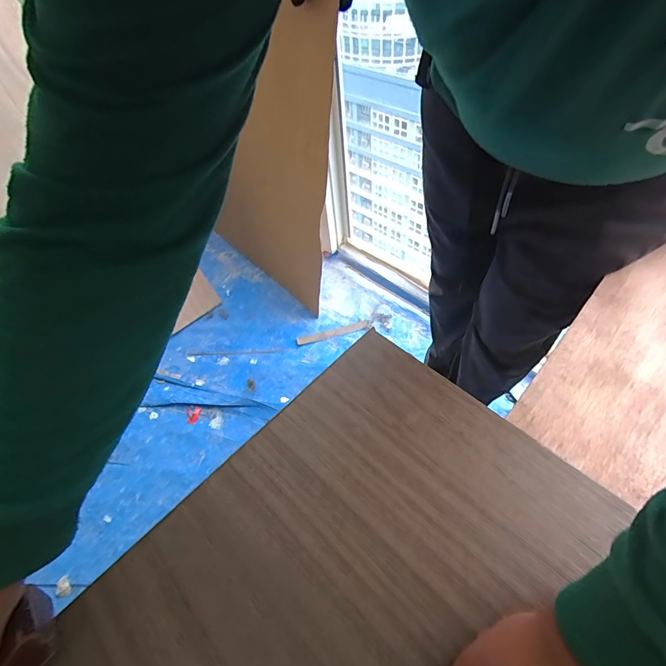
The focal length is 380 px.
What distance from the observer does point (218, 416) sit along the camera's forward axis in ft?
3.50

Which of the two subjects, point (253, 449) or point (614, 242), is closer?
point (253, 449)

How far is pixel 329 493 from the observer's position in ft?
1.03

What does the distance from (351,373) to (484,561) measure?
0.604 feet

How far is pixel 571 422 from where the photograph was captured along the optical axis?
34.9 centimetres

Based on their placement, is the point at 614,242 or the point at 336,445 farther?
the point at 614,242

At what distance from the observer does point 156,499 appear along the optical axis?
0.94 m

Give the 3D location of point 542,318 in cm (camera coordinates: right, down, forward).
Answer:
(29.6, -2.1, 54.0)

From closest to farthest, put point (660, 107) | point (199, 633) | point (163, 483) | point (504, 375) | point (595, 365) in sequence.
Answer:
point (660, 107) < point (199, 633) < point (595, 365) < point (504, 375) < point (163, 483)

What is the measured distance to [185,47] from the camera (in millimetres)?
208

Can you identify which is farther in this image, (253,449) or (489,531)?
(253,449)

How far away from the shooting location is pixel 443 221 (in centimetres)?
59.5

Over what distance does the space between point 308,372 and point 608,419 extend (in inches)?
32.99

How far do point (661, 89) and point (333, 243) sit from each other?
113.6 centimetres

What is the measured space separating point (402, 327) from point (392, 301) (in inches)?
4.14

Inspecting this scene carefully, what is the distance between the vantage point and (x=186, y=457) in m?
1.00

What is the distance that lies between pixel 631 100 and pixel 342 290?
1071 mm

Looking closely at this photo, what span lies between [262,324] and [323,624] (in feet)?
3.33

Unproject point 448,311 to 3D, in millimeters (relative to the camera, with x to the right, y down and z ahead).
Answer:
(248, -46, 824)

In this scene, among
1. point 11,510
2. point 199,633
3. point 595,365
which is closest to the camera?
point 11,510

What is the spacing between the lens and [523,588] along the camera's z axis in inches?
10.42

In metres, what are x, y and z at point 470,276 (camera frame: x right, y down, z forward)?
(0.210, -0.086, 0.587)

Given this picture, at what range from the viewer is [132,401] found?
0.841 feet
